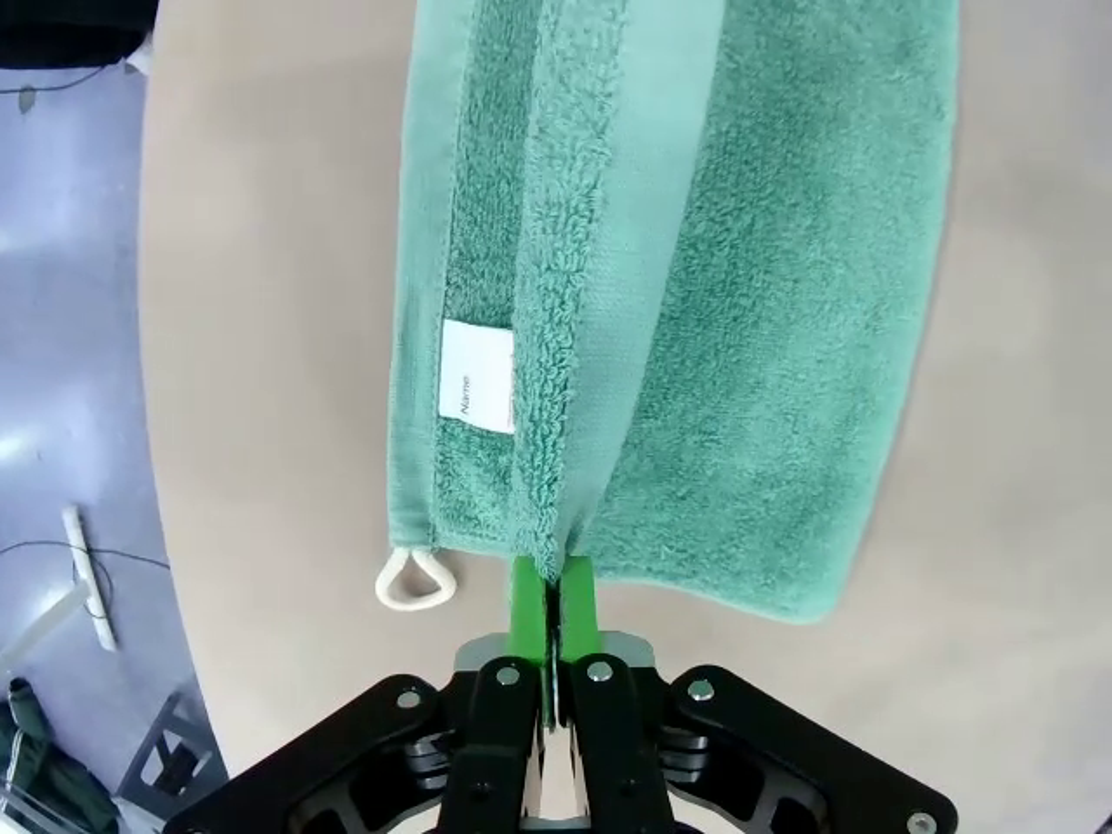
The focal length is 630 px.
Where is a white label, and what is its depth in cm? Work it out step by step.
Location: (476, 374)
Edge pixels: (475, 427), (480, 328)
Span in pixels = sqrt((480 - 475)^2 + (427 - 328)^2) = 99 px
True span: about 3.2 cm
Distance from the camera = focal length * true span / span in pixels = 630 * 3.2 / 99 = 20.4 cm
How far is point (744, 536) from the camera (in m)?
0.20
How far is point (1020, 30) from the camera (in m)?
0.13
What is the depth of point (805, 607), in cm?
21.2
